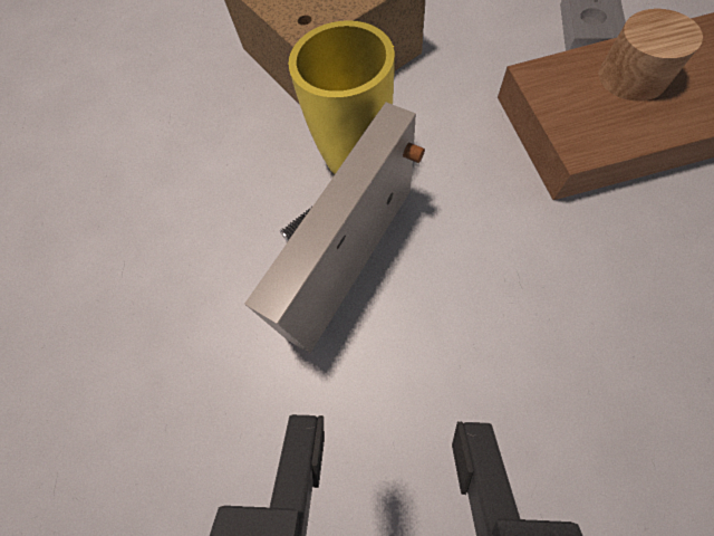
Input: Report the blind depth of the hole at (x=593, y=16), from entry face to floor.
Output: About 8 millimeters.
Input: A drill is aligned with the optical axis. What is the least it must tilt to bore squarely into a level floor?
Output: About 23 degrees.
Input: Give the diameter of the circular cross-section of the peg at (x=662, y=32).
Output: About 49 millimeters.
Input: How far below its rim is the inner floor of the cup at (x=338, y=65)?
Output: About 95 millimeters.
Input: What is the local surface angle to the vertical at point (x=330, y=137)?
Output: About 3 degrees.
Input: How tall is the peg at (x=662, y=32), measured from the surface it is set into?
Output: About 37 millimeters.
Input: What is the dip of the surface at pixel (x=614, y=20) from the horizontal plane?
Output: About 0 degrees.
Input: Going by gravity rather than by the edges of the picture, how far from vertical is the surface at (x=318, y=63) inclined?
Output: About 1 degree.
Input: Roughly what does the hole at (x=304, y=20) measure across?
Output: About 12 millimeters.
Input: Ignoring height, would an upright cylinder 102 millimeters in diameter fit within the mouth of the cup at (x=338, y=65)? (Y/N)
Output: N.
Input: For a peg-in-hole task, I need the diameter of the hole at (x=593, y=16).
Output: About 22 millimeters.
